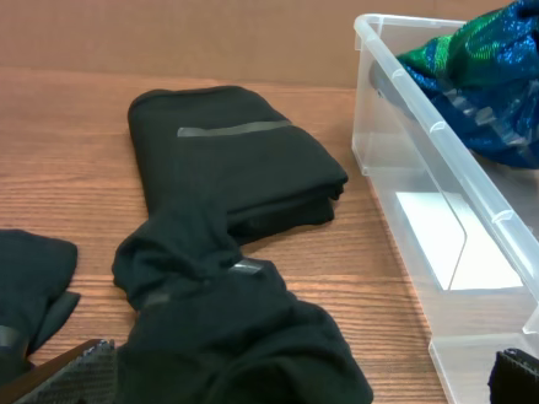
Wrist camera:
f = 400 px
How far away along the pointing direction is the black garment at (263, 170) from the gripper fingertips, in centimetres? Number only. 24.5
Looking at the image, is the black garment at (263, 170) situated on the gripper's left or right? left
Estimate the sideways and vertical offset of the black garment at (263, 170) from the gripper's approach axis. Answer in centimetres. 3.7 left, then 3.4 down
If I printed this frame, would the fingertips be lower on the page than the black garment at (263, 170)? yes
